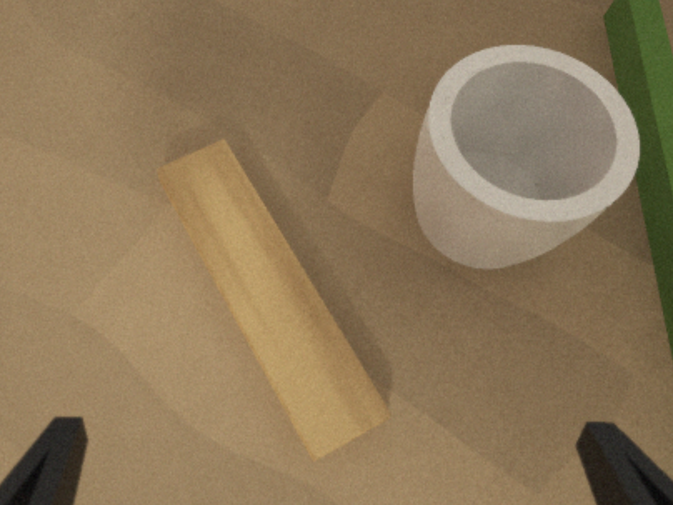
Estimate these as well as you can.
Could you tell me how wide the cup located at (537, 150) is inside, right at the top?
roughly 3.6 cm
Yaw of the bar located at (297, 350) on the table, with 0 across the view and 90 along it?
roughly 59 deg
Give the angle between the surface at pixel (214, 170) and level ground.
roughly 0 deg
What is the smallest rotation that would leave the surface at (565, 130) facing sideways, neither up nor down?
roughly 5 deg
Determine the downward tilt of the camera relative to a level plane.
roughly 65 deg
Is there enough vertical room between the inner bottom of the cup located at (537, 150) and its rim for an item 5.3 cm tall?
no
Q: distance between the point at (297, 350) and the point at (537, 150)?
roughly 8.2 cm
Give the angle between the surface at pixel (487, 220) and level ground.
roughly 88 deg
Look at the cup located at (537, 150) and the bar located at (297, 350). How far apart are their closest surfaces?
roughly 3.3 cm
